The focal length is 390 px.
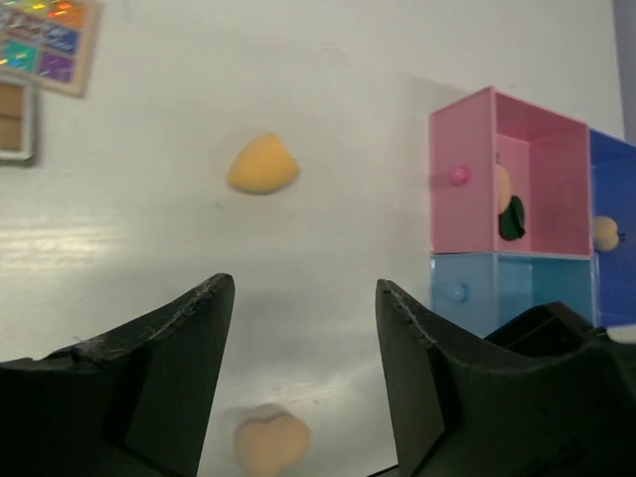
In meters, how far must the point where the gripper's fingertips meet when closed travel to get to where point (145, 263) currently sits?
0.16

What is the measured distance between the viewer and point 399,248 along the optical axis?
379mm

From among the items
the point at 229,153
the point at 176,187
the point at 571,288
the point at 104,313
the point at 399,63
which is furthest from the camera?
the point at 571,288

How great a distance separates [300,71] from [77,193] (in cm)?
20.3

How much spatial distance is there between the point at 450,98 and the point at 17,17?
15.09 inches

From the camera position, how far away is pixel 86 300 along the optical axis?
0.25 m

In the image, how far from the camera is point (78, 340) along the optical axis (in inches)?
9.63

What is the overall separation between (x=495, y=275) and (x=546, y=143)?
0.23 m

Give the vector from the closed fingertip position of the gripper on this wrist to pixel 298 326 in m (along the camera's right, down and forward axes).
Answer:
(-0.010, 0.053, 0.171)

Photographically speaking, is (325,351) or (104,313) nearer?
(104,313)

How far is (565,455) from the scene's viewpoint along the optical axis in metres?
0.04

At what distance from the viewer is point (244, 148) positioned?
0.938 feet

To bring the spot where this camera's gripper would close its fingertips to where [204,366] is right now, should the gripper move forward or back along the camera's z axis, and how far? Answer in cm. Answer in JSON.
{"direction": "back", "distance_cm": 3.5}

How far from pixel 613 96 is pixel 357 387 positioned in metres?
0.63

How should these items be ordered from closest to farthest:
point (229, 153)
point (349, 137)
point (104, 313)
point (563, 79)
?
point (104, 313) < point (229, 153) < point (349, 137) < point (563, 79)

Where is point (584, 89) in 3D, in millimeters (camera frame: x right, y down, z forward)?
(399, -228, 577)

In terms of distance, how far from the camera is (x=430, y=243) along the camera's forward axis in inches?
15.72

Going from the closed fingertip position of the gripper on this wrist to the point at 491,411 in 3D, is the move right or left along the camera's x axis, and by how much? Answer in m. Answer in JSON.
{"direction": "right", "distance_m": 0.029}

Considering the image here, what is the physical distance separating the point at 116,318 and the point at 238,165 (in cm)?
13.3

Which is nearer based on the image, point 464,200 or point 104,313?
point 104,313

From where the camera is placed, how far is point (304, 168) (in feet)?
1.09

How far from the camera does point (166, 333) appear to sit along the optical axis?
0.293 feet

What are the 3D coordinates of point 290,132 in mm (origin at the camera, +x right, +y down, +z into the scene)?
(-23, -92, 329)

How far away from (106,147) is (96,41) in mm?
73

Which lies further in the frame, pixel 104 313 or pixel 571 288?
pixel 571 288

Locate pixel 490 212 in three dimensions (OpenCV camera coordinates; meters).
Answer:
(0.151, -0.026, 0.341)

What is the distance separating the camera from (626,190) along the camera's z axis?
527mm
